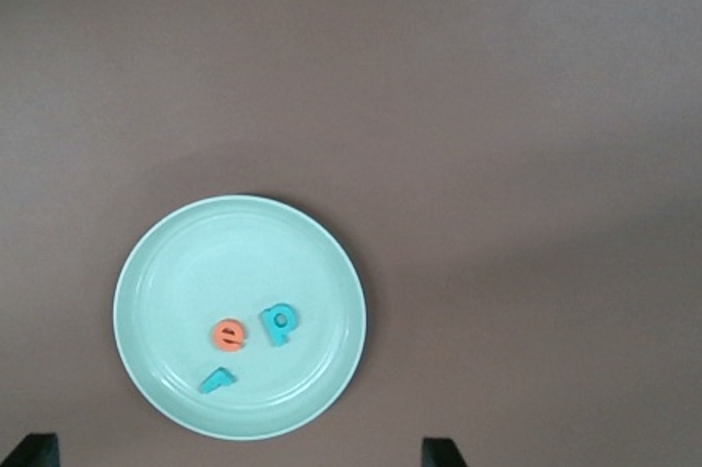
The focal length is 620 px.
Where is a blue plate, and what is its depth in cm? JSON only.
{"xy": [242, 259], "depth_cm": 49.8}
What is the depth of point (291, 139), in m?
0.487
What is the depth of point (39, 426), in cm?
53.6
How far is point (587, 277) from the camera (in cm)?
49.2
